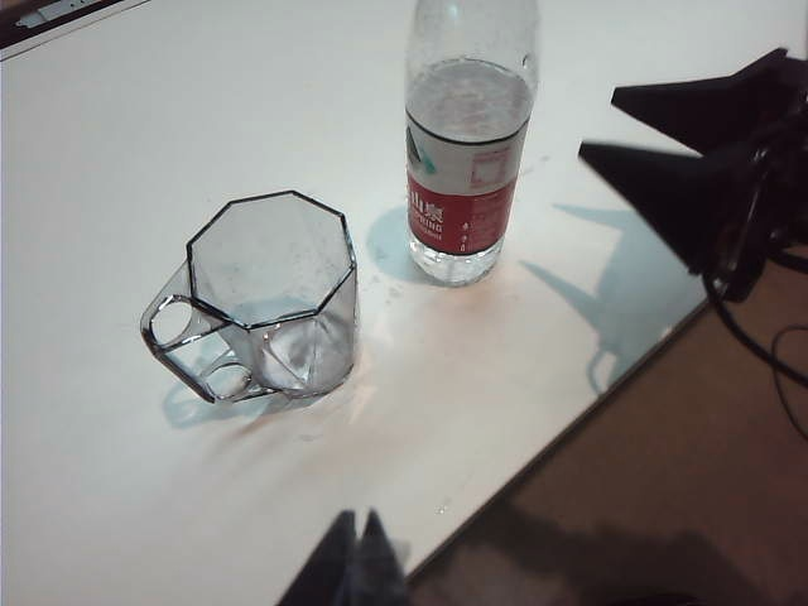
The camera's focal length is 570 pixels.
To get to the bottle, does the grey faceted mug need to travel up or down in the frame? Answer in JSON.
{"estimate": "up"}
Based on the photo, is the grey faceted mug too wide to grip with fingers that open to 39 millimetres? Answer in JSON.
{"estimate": true}
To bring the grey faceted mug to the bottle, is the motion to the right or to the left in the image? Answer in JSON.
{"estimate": "right"}
